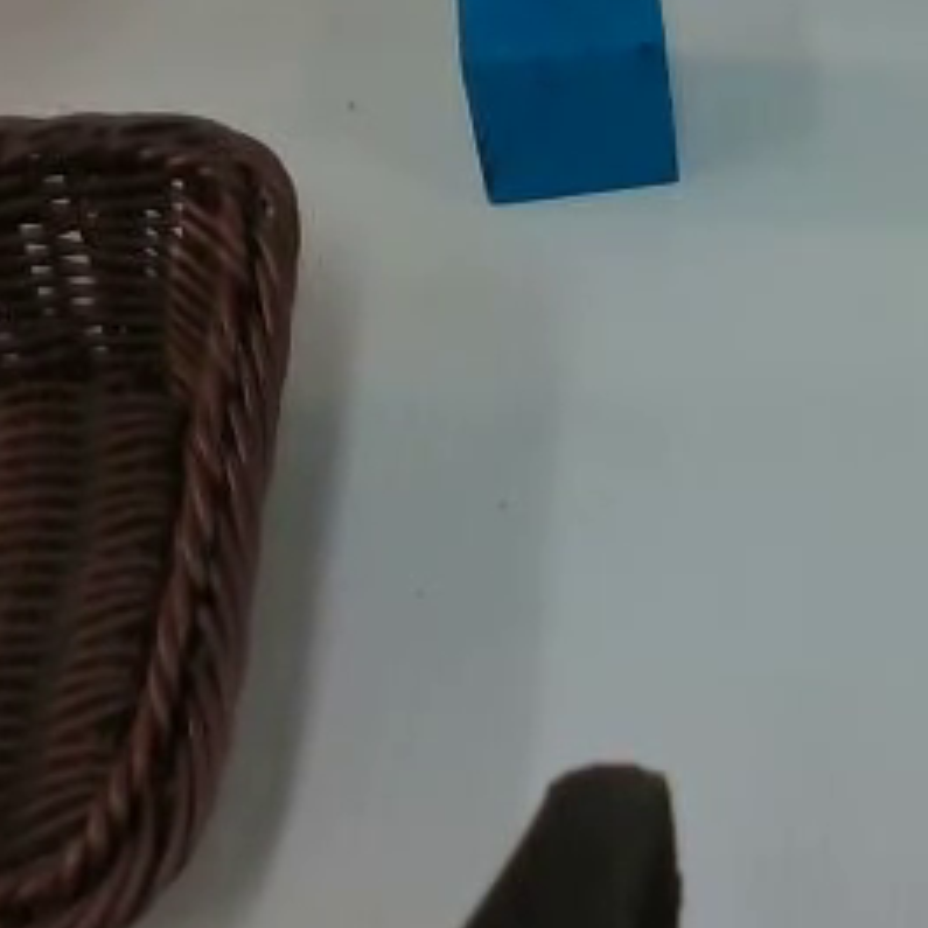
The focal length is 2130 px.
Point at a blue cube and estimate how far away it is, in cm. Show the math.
Location: (569, 82)
Edge pixels: (462, 70), (664, 46)
Apparent size = √((664 - 462)² + (70 - 46)²) = 203 px
Actual size ≈ 4.8 cm
Distance from the camera = focal length · actual size / apparent size = 2130 · 4.8 / 203 = 50.4 cm
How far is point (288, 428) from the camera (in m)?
0.492
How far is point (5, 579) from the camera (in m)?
0.454
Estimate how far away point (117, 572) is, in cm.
45.2
